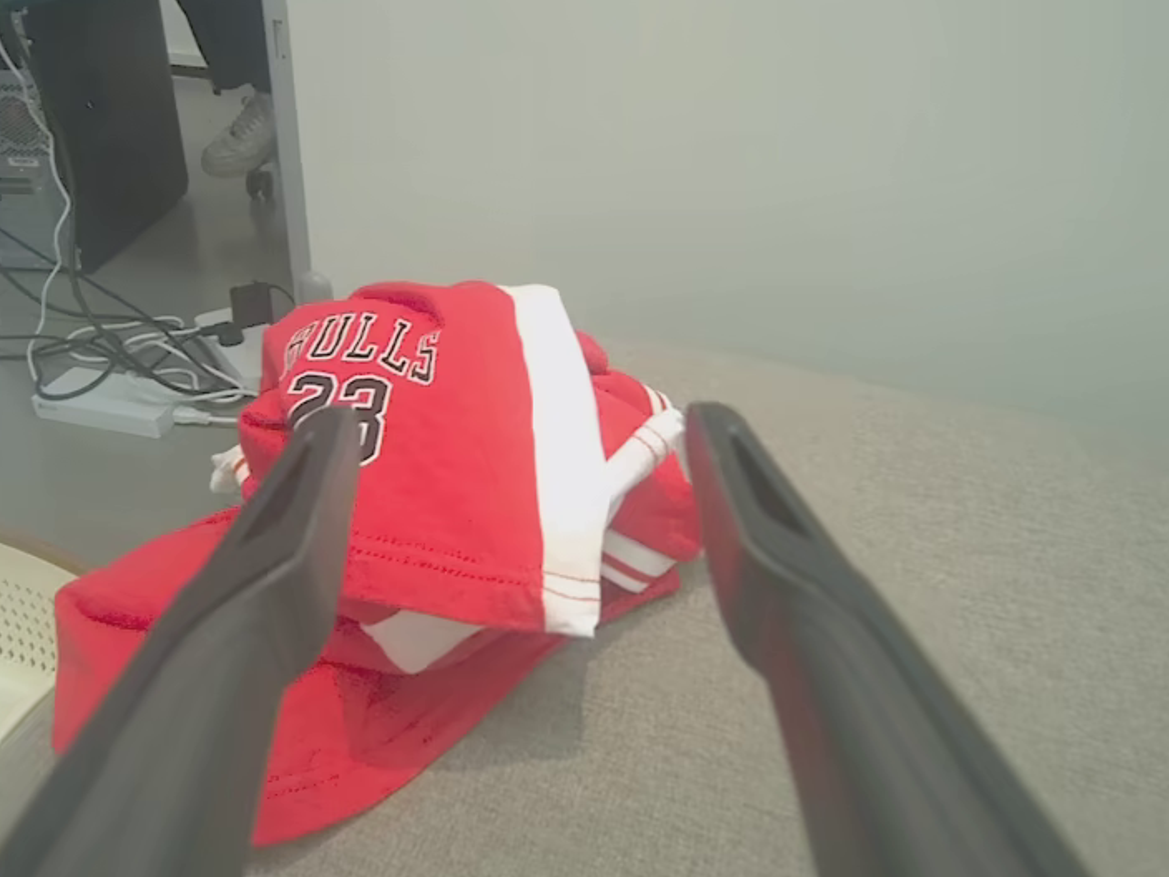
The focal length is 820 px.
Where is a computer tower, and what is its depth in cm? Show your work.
Location: (87, 34)
Edge pixels: (37, 0), (83, 270)
Apparent size = √((83 − 37)² + (270 − 0)²) = 274 px
Real size ≈ 45.3 cm
Depth = focal length × real size / apparent size = 820 × 45.3 / 274 = 135.6 cm
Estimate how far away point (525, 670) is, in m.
0.284
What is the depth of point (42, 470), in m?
1.006
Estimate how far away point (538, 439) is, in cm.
26.6
